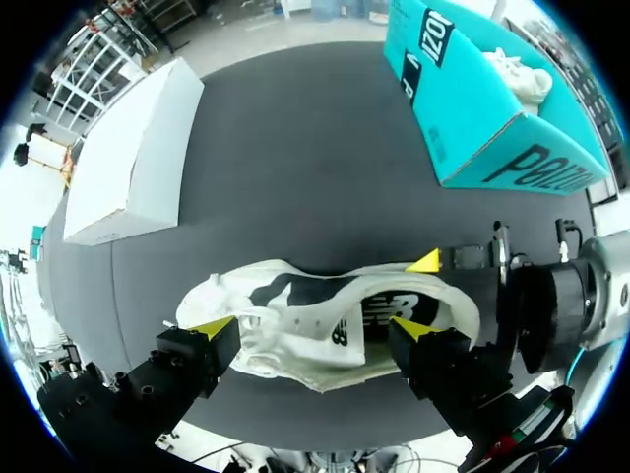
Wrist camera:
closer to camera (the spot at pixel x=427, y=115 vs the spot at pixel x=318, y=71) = The spot at pixel x=427, y=115
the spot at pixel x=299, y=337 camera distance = 131 mm
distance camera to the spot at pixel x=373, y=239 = 220 mm
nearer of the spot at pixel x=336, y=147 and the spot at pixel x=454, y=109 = The spot at pixel x=454, y=109
